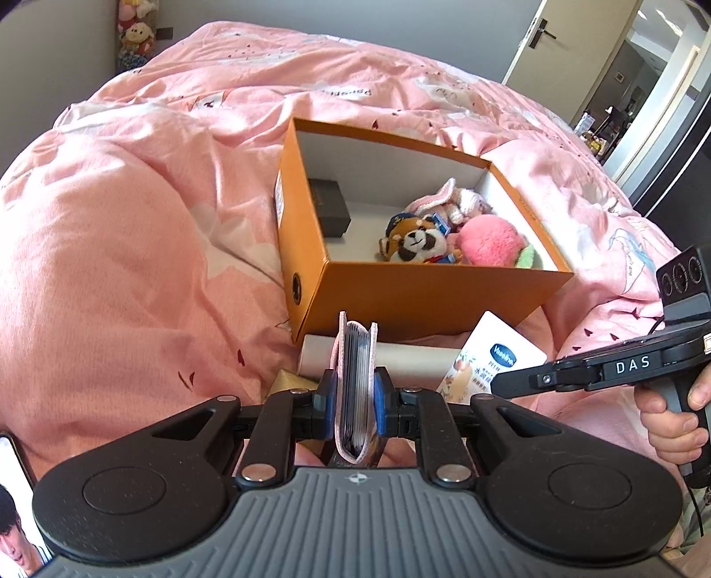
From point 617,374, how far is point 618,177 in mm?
3443

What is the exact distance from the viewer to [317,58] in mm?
660

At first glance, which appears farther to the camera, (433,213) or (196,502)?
(433,213)

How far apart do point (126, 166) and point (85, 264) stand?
13.4 cm

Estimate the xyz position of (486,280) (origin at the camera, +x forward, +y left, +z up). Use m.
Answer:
(0.275, -0.112, 0.016)

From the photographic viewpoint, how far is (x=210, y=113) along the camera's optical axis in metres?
0.449

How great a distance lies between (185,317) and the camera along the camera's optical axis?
0.849 ft

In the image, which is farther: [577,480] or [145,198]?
[145,198]

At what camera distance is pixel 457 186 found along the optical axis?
452mm

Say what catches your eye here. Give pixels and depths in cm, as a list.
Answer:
- dark case (329, 209): 36.6 cm
- card wallet (356, 378): 14.4 cm
- box (427, 289): 26.1 cm
- tube (493, 356): 21.7 cm
- bed (125, 249): 19.1 cm

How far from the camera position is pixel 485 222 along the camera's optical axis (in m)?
0.367

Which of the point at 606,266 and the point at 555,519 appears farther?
the point at 606,266

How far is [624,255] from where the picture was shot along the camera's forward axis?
0.351 meters

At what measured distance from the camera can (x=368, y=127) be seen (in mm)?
473

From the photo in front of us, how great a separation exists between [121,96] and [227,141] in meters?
0.330

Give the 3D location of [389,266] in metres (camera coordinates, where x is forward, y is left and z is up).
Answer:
(0.223, -0.021, 0.022)

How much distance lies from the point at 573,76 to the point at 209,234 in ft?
8.620

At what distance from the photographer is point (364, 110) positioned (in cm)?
46.9
